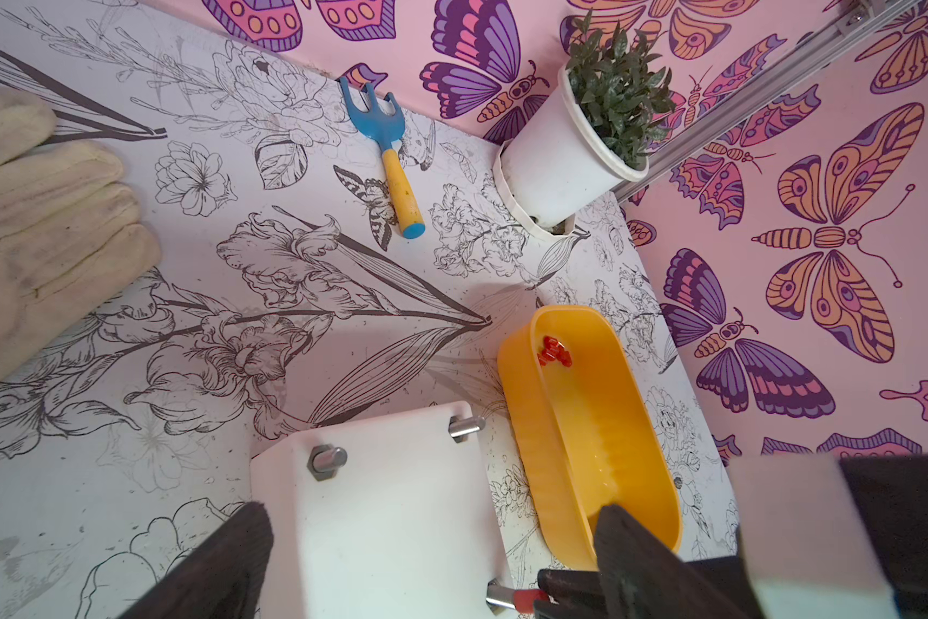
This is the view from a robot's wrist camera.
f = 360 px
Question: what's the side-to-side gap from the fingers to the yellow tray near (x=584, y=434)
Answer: right 18.3 centimeters

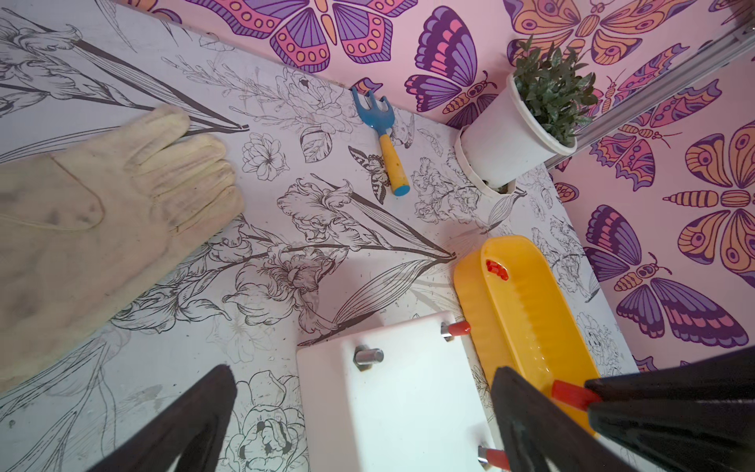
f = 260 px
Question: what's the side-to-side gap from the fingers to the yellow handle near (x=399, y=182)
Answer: right 5.1 centimeters

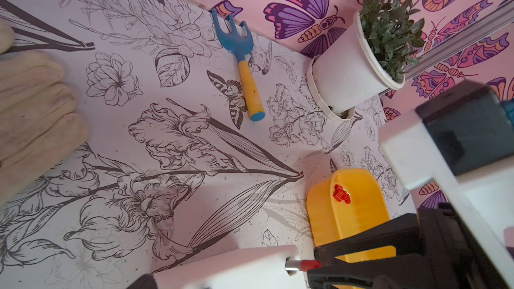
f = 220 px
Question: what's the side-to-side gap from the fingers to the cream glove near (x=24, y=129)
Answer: left 20.9 centimeters

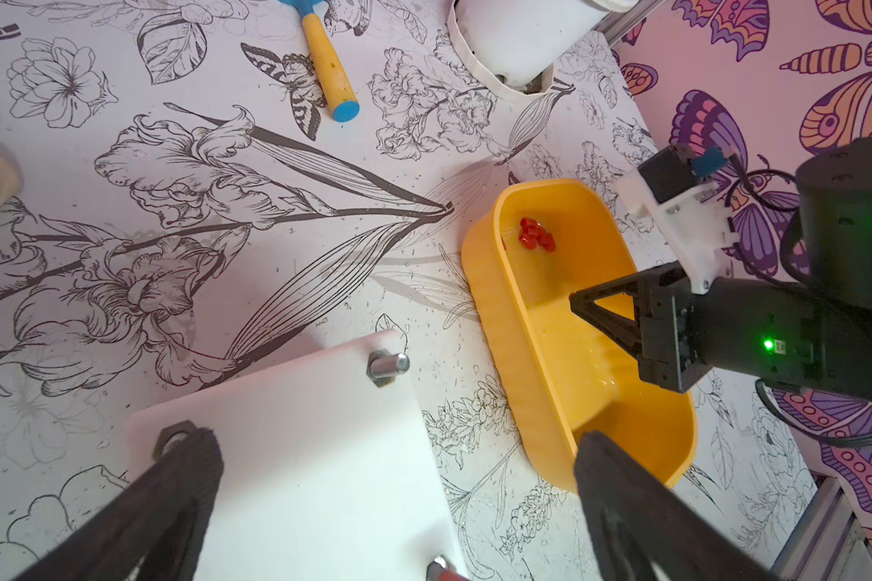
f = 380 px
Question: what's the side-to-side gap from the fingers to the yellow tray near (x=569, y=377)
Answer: right 16.5 centimeters

